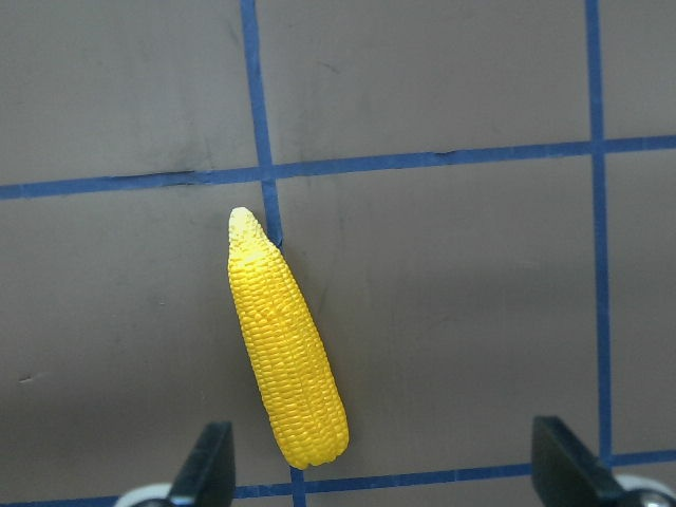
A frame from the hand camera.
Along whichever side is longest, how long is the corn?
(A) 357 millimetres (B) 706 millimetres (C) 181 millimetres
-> (C)
